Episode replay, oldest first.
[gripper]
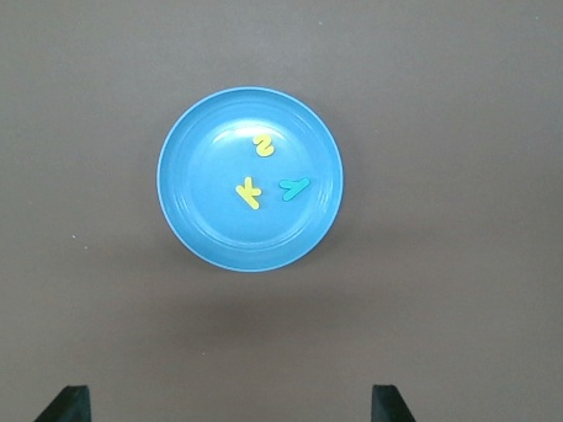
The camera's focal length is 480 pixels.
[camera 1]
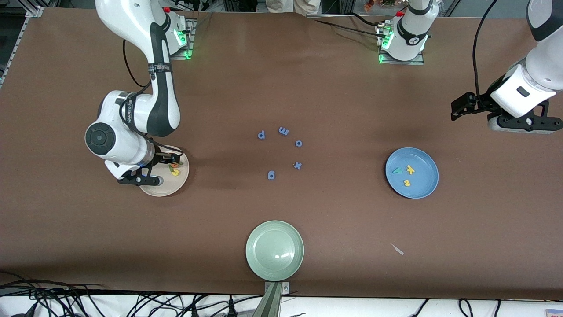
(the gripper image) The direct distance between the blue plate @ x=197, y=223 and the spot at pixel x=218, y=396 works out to twenty-two centimetres.
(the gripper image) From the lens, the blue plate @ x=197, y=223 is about fifty-two centimetres away.
